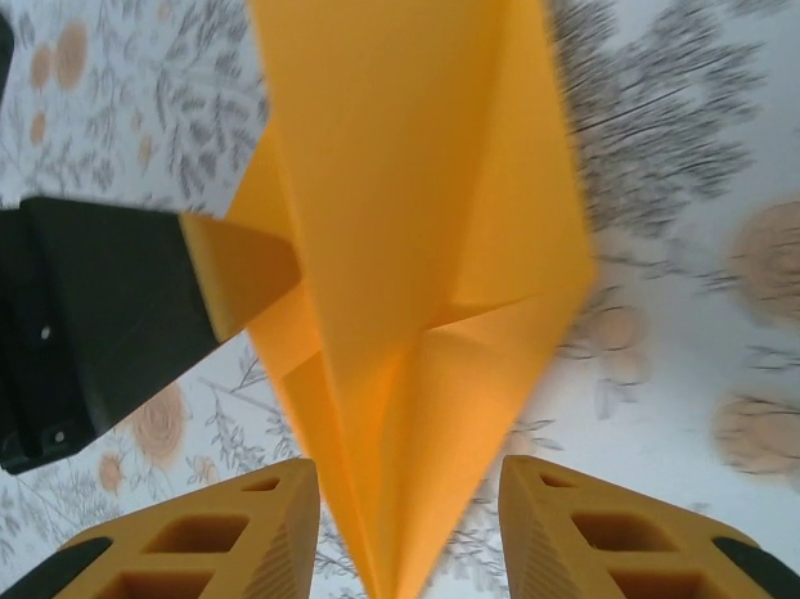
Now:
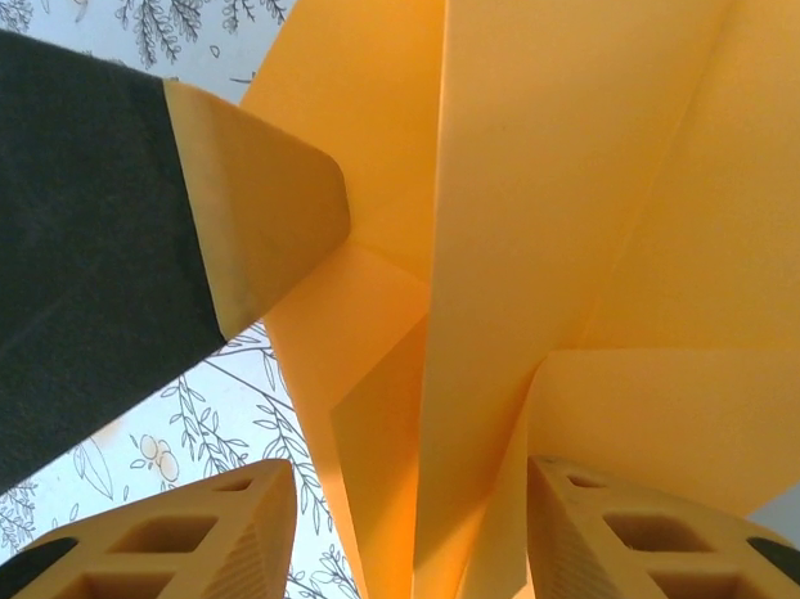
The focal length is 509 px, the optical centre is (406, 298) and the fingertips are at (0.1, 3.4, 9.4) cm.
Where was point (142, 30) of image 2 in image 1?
[182, 176]
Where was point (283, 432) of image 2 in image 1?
[285, 435]
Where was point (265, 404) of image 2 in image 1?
[272, 417]
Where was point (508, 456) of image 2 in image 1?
[414, 425]
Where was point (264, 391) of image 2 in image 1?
[271, 407]
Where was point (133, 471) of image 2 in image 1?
[189, 485]
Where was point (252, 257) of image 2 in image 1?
[231, 300]
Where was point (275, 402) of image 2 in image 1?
[278, 414]
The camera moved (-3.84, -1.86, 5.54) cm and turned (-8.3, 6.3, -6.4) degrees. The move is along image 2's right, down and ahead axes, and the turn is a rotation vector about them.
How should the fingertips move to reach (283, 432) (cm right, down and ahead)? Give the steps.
Same point in image 1: (285, 435)
Lens distortion: small
Without the rotation = (285, 435) rotated by (8.3, -6.3, 6.4) degrees = (217, 344)
Shift in y = 344 − 432 = -88 px
Pixels from centre = 344 − 298 = 46 px
Depth = (focal length × move down − pixels from centre × move ahead) ÷ shift = (509 × (-1.86) − 46 × 5.54) ÷ (-88) = (-946.74 − 254.84) ÷ (-88) = -1201.58 ÷ (-88) = 13.7 cm
Right of the camera = (x − centre x) × depth ÷ focal length = (283 − 406) × 13.7 ÷ 509 = -3.3 cm
Down from the camera = (y − centre y) × depth ÷ focal length = (432 − 298) × 13.7 ÷ 509 = 3.6 cm
From the fingertips = (right, down, depth) − fingertips = (-3.3, 3.6, 13.7) − (0.1, 3.4, 9.4) = (-3.4, 0.2, 4.3) cm
Between the fingers? no
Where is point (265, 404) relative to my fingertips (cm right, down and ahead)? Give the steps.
Same point in image 1: (272, 417)
Lens distortion: small
Without the rotation = (272, 417) rotated by (8.3, -6.3, 6.4) degrees = (205, 325)
Shift in y = 325 − 404 = -79 px
Pixels from centre = 325 − 298 = 27 px
Depth = (focal length × move down − pixels from centre × move ahead) ÷ shift = (509 × (-1.86) − 27 × 5.54) ÷ (-79) = (-946.74 − 149.58) ÷ (-79) = -1096.32 ÷ (-79) = 13.9 cm
Right of the camera = (x − centre x) × depth ÷ focal length = (265 − 406) × 13.9 ÷ 509 = -3.9 cm
Down from the camera = (y − centre y) × depth ÷ focal length = (404 − 298) × 13.9 ÷ 509 = 2.9 cm
From the fingertips = (right, down, depth) − fingertips = (-3.9, 2.9, 13.9) − (0.1, 3.4, 9.4) = (-4.0, -0.5, 4.5) cm
Between the fingers? no
